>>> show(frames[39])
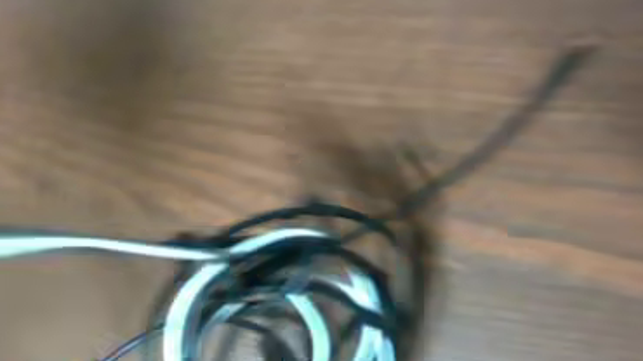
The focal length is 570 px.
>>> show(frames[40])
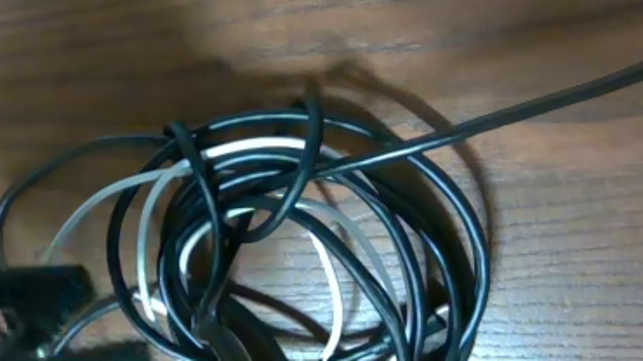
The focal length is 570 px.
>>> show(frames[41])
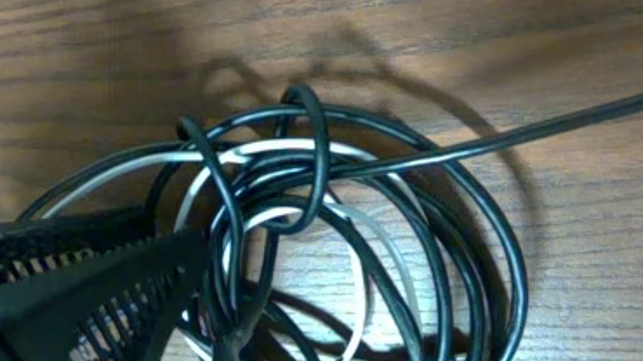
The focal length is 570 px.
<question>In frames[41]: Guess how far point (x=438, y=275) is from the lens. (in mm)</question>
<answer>The depth is 183mm.</answer>
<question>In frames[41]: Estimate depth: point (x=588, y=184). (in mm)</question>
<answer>Roughly 179mm from the viewpoint.</answer>
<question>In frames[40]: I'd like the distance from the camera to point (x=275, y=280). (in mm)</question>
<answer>Depth: 214mm.</answer>
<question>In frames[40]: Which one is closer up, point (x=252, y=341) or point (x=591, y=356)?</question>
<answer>Point (x=591, y=356), by the look of it.</answer>
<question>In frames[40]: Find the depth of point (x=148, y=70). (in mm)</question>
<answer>224mm or so.</answer>
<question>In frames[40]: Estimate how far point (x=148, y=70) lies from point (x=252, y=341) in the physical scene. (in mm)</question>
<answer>That's roughly 115mm.</answer>
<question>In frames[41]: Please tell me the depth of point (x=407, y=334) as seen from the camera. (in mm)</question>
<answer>Roughly 182mm from the viewpoint.</answer>
